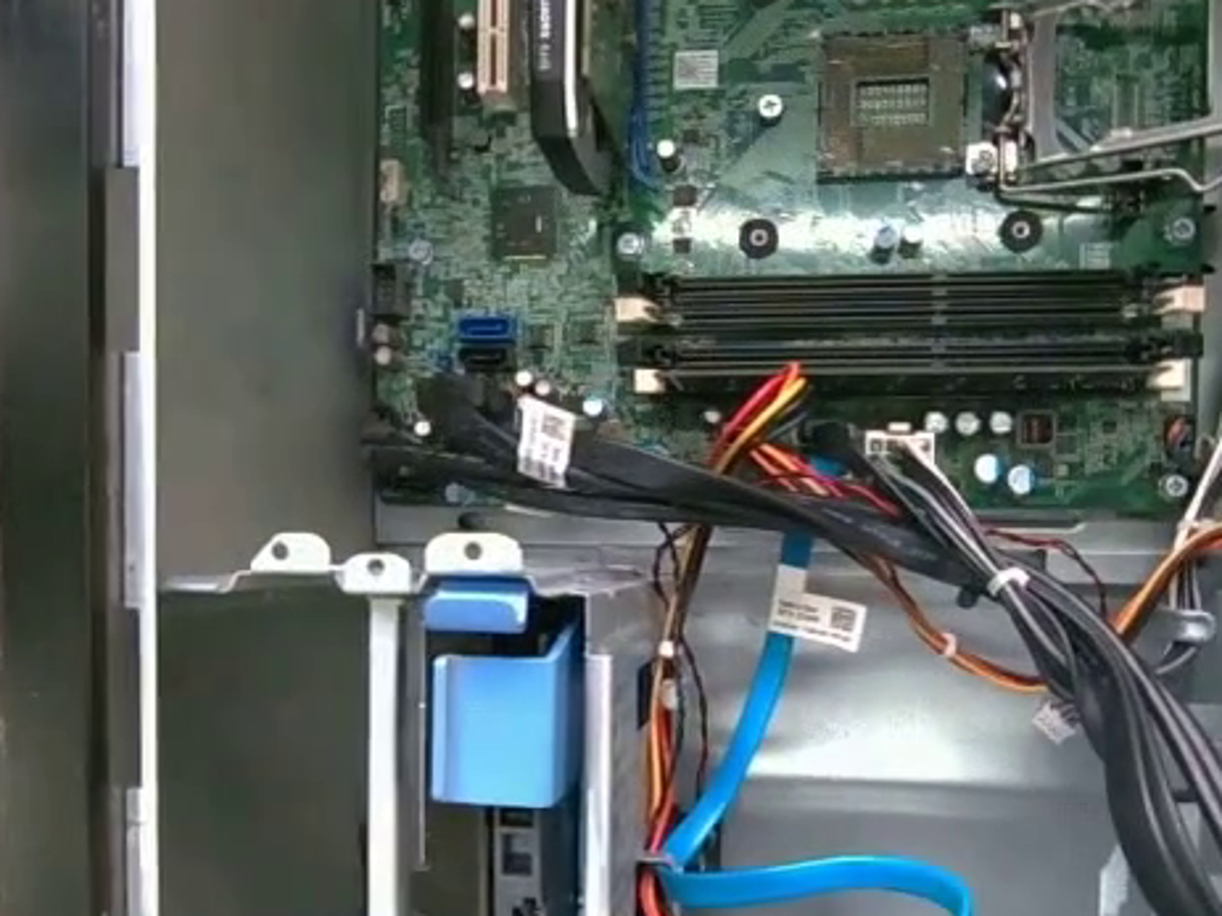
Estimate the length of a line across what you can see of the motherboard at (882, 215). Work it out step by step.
Real size: about 24.2 cm
Endpoints: (379, 194), (1204, 229)
Size in the image = sqrt((1204 - 379)^2 + (229 - 194)^2) = 826 px
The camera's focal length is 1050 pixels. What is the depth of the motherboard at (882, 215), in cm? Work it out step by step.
Distance = focal length * real size / size in the image = 1050 * 24.2 / 826 = 30.8 cm
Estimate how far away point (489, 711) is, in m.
0.18
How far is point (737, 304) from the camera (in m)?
0.31
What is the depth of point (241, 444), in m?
0.25
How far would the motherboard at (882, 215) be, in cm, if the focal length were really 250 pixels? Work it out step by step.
Distance = focal length * real size / size in the image = 250 * 24.2 / 826 = 7.3 cm
